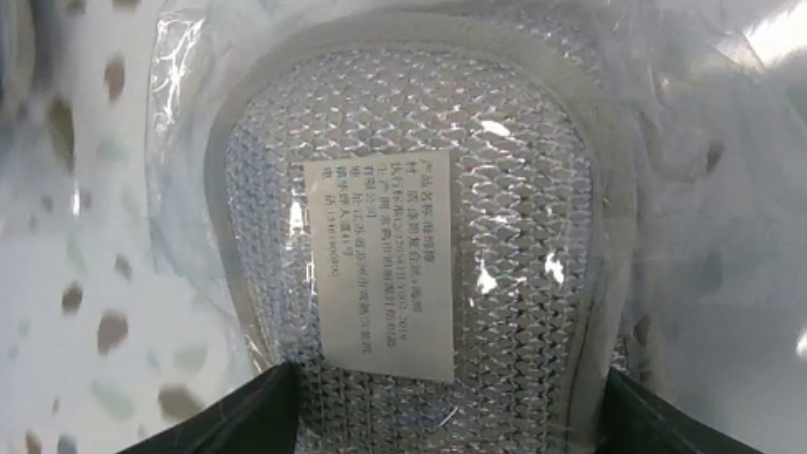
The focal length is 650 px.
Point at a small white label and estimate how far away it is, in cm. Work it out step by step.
Location: (380, 211)
Edges: (376, 156), (382, 373)
Size in the image = sqrt((382 - 376)^2 + (373 - 156)^2) = 217 px
True size ≈ 4.0 cm
Depth = focal length * true size / size in the image = 650 * 4.0 / 217 = 12.0 cm
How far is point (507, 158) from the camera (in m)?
0.107
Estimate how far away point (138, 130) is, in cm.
20.7
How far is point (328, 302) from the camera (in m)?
0.123
